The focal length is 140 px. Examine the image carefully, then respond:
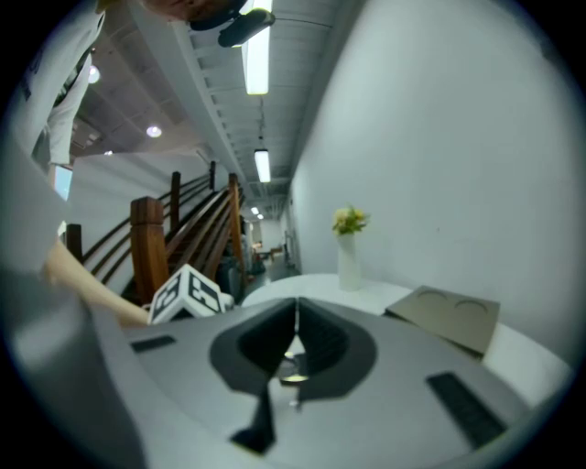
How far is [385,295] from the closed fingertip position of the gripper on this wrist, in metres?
0.476

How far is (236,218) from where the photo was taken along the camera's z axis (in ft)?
8.356

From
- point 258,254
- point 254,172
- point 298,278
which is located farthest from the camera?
point 258,254

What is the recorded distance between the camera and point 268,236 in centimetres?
442.4

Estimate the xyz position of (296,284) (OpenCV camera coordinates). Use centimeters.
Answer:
(-0.4, 26.8, 66.3)

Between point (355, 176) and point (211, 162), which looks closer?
point (355, 176)

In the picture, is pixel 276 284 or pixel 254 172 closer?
pixel 276 284

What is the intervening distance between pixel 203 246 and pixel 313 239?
1330 mm

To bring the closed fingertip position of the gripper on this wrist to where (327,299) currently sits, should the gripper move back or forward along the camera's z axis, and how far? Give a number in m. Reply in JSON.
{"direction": "forward", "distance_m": 0.363}

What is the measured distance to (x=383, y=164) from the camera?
0.515 metres

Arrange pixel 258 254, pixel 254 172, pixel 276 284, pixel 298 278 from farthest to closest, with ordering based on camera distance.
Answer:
1. pixel 258 254
2. pixel 254 172
3. pixel 298 278
4. pixel 276 284

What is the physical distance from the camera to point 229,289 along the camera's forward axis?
1806 mm

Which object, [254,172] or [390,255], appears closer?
[390,255]

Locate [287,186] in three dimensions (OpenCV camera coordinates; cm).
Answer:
(-26.2, -127.8, 385.4)

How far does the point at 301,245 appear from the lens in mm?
2703

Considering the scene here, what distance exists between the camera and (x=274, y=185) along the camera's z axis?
389.4cm

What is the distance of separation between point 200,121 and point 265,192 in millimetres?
3026

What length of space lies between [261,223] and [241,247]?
1934 millimetres

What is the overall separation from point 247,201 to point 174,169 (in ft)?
7.637

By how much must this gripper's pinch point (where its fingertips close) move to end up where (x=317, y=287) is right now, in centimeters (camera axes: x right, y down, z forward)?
(9.8, 20.3, 49.1)

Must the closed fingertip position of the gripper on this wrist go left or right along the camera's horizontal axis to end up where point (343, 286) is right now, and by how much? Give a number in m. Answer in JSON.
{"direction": "right", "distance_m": 0.196}

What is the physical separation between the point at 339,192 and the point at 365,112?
552 mm

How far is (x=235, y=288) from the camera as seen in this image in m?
1.973

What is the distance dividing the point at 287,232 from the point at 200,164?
3.735 metres

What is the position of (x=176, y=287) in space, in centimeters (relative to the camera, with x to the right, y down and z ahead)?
(-11.9, 5.6, 10.5)

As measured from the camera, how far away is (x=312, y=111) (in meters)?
1.246

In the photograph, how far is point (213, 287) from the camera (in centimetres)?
15.9
